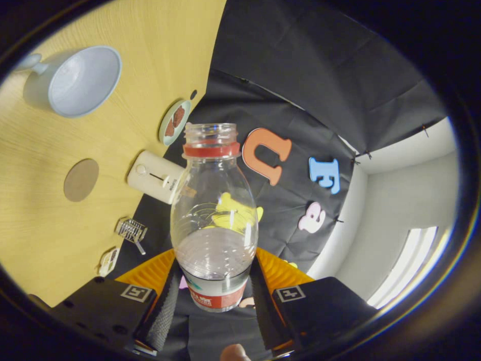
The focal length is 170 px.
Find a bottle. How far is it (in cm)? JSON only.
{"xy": [213, 217], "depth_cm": 8.9}
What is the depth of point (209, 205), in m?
0.089
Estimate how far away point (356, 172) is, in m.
1.343
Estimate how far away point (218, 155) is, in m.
0.086
